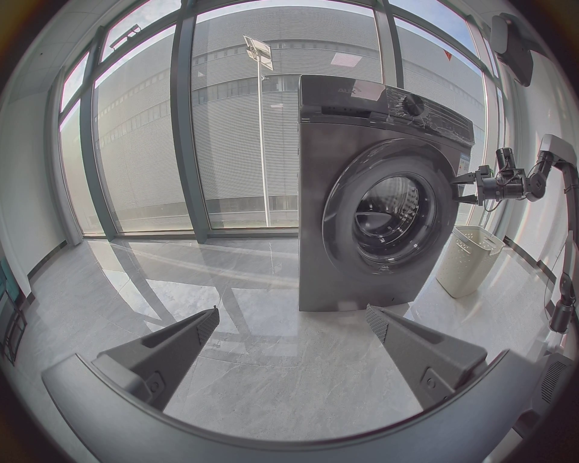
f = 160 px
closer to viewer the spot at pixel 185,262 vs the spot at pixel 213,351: The spot at pixel 213,351
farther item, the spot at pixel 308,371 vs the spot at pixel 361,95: The spot at pixel 308,371
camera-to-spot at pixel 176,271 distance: 89.6 cm
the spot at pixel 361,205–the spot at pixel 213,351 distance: 75.5 cm
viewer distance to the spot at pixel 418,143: 31.1 cm
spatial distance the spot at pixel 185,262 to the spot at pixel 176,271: 10.2 cm
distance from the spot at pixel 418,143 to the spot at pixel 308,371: 79.2 cm
